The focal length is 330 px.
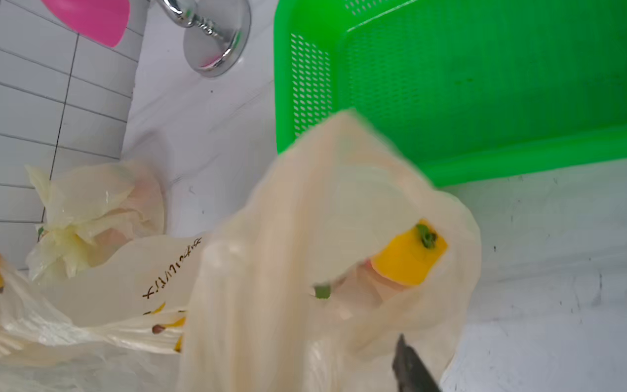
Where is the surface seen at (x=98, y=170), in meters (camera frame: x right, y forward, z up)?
(-0.366, 0.580, 0.042)

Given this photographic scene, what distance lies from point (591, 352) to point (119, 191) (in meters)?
0.649

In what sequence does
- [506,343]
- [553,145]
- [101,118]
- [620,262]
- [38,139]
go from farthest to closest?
[101,118] → [38,139] → [506,343] → [620,262] → [553,145]

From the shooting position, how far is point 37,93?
2.064 ft

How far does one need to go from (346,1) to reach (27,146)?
2.069 feet

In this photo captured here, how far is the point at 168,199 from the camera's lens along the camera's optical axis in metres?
0.607

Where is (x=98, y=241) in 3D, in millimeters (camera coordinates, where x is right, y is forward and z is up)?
(-358, 575, -69)

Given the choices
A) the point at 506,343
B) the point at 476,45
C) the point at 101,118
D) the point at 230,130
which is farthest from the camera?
the point at 101,118

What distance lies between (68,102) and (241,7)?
1.330 feet

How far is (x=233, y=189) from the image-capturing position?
0.526 meters

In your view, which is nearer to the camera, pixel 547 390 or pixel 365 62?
pixel 547 390

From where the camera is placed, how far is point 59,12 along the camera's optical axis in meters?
0.468

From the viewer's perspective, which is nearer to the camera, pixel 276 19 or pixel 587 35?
pixel 587 35

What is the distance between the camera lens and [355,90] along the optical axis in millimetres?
426

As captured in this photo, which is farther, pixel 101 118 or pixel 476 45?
pixel 101 118

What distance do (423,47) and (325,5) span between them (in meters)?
0.130

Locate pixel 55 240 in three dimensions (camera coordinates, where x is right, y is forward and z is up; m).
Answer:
(-0.408, 0.546, -0.063)

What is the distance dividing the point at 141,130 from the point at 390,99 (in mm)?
525

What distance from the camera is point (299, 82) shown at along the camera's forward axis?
1.266 feet

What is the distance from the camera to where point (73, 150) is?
0.694m

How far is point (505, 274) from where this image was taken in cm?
31.8

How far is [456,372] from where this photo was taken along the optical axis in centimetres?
33.1

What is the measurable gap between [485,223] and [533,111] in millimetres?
114
